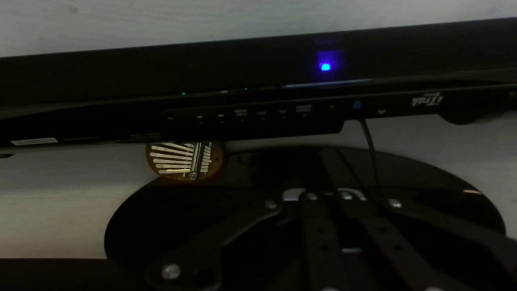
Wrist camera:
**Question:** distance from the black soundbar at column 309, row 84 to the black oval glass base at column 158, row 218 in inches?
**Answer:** ~8.3 inches

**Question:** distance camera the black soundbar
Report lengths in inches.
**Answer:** Its depth is about 6.9 inches.

